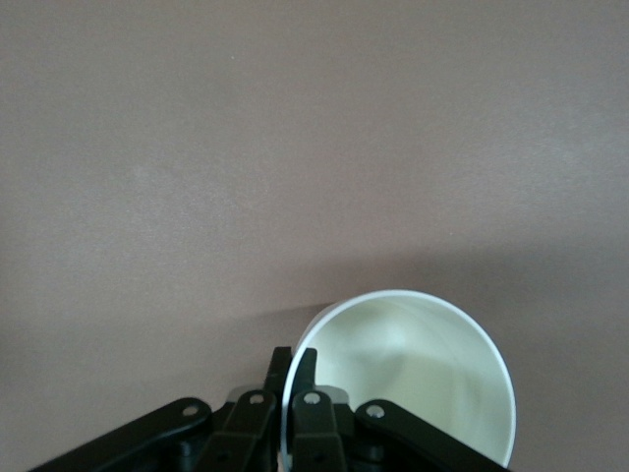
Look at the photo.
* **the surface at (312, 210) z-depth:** 0.21 meters
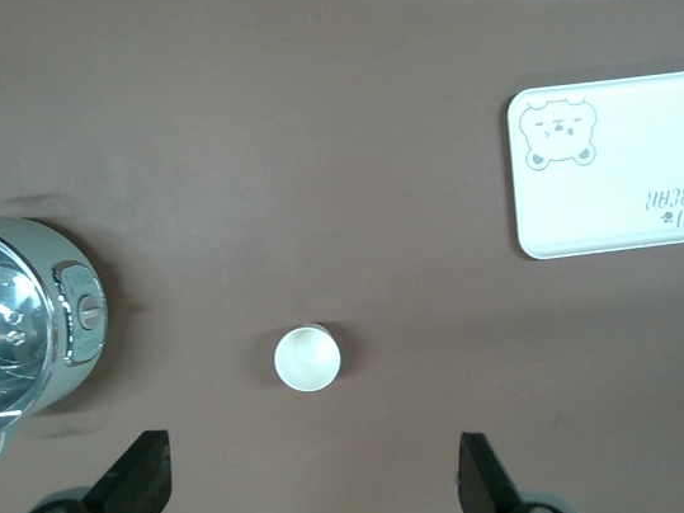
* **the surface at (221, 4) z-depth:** 0.64 meters
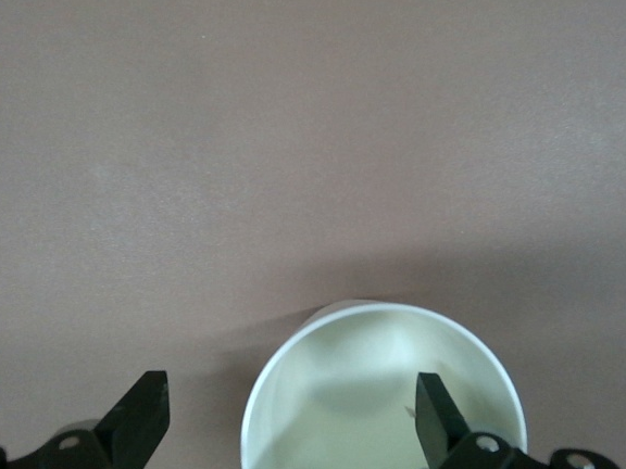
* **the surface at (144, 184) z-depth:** 0.20 meters
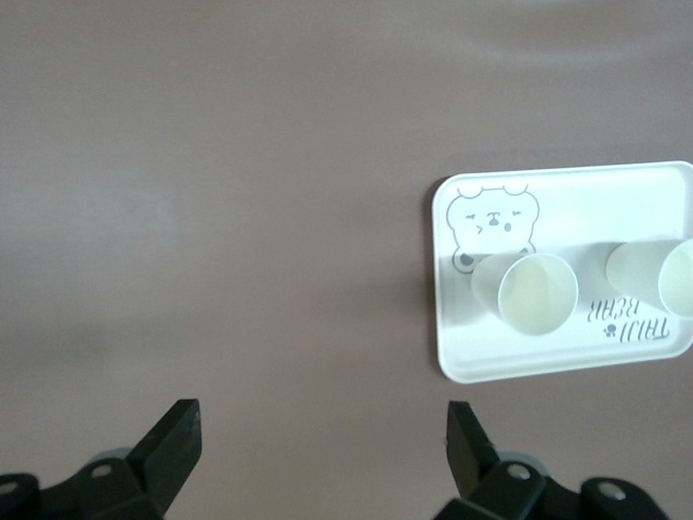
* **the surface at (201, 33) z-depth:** 0.39 meters
